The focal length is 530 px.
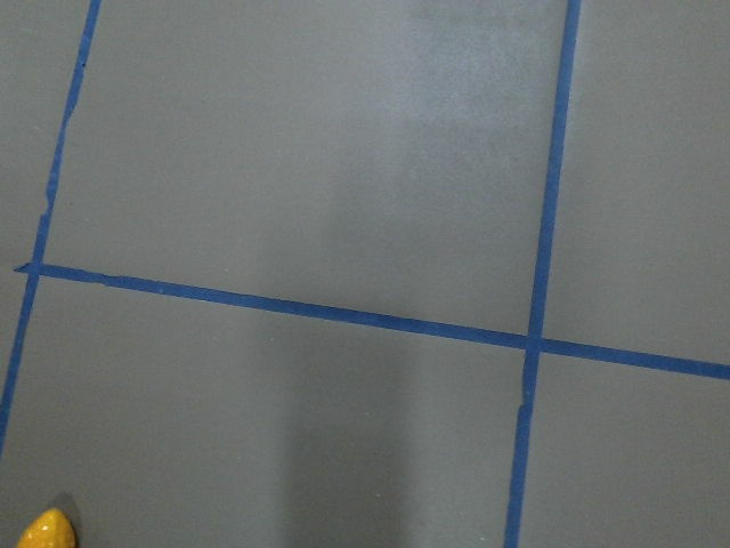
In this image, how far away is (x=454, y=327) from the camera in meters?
0.391

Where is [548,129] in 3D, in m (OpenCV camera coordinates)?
(0.137, -0.108, 0.399)

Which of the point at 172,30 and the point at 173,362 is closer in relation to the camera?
the point at 173,362

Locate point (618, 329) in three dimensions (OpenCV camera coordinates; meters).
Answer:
(0.181, 0.041, 0.378)

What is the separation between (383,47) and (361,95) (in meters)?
0.043

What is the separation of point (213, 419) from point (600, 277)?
307 millimetres

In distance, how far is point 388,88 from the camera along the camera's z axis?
417 millimetres

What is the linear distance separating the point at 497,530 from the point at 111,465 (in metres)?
0.294

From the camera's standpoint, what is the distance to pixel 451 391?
1.266ft

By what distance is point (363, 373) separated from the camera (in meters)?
0.394

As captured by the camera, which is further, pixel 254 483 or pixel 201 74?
pixel 201 74

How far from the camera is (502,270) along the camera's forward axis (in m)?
0.391

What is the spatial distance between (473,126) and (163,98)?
0.255m

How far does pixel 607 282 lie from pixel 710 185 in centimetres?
10.3

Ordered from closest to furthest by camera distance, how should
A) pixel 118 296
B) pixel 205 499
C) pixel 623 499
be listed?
1. pixel 623 499
2. pixel 205 499
3. pixel 118 296

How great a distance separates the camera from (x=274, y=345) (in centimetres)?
40.4

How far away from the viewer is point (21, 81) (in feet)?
1.491

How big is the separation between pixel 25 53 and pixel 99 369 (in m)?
0.284

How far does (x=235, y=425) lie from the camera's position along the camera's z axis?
1.314 feet

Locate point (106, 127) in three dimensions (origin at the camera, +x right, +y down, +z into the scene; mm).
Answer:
(-217, -121, 440)

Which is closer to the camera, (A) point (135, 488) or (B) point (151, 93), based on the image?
(A) point (135, 488)

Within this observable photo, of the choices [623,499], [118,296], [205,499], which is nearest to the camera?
[623,499]

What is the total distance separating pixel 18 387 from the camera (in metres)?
0.424
